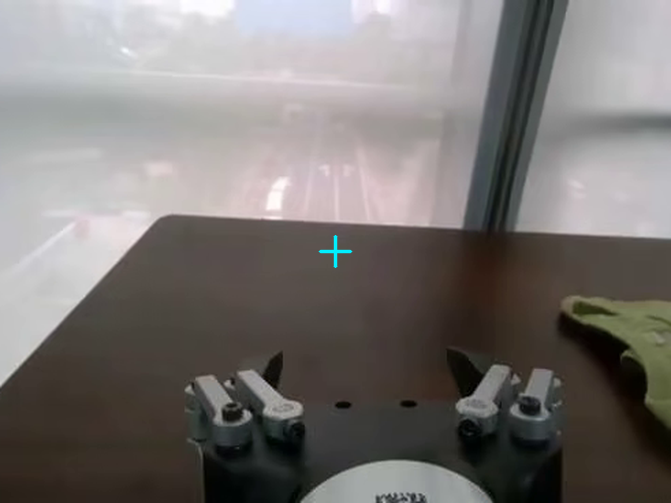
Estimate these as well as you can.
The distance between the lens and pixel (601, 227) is 80 cm.
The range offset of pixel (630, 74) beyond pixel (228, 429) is 53 cm.
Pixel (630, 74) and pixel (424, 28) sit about 34 cm from each other.
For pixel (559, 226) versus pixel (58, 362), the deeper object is pixel (559, 226).
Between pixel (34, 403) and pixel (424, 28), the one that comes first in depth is pixel (34, 403).
